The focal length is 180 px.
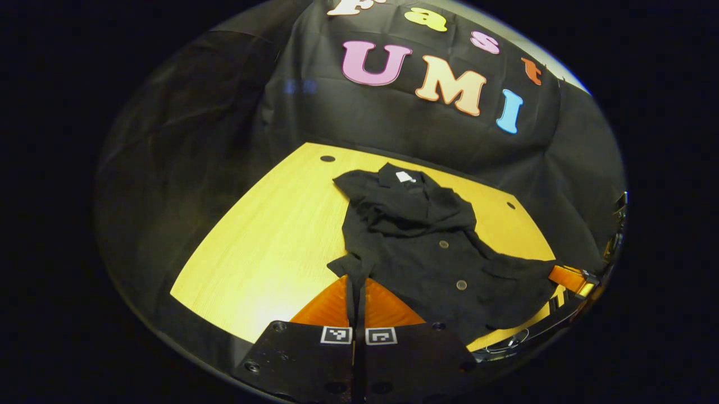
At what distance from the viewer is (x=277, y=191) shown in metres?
0.40

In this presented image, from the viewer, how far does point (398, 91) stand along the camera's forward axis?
632 millimetres

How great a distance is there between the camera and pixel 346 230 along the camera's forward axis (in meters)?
0.33

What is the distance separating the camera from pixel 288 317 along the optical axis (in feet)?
0.60

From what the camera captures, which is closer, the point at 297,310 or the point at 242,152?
the point at 297,310

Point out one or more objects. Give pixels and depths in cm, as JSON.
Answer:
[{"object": "black button-front shirt", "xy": [427, 241], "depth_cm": 33.4}, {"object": "yellow wooden table", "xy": [264, 241], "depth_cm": 27.9}]

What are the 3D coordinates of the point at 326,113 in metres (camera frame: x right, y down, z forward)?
(-0.163, -0.506, 0.756)

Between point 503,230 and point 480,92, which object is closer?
point 503,230

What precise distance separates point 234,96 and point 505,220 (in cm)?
111.7

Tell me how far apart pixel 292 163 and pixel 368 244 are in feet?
1.27

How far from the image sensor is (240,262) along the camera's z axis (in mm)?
231

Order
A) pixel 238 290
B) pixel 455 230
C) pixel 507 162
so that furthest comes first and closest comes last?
pixel 507 162 → pixel 455 230 → pixel 238 290

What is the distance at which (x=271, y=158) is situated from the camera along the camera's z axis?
0.87 m

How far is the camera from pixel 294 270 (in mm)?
248

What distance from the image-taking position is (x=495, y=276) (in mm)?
255

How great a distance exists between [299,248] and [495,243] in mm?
491

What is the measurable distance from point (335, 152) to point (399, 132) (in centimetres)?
34.2

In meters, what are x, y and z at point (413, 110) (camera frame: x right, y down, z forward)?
(0.244, -0.485, 0.680)
